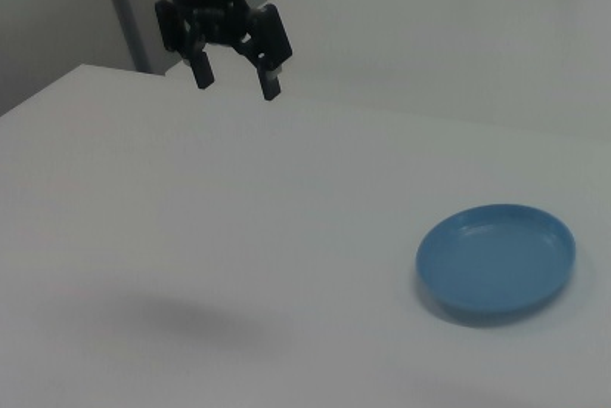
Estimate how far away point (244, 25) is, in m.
0.913
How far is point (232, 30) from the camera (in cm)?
91.8
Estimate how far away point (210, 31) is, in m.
0.934
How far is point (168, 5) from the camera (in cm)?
94.9
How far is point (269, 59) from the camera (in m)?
0.916
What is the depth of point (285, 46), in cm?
92.4
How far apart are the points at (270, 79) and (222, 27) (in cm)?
7.2
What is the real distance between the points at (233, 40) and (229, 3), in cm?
3.9
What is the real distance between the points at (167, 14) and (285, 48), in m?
0.137
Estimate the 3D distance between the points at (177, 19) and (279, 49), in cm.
12.3
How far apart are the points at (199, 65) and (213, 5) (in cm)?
11.6
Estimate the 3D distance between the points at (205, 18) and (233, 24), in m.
0.036
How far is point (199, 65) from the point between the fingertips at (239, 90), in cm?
5.2
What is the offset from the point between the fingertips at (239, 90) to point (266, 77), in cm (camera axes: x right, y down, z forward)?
3.7, -1.1, -4.2
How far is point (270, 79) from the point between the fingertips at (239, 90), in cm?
6.1
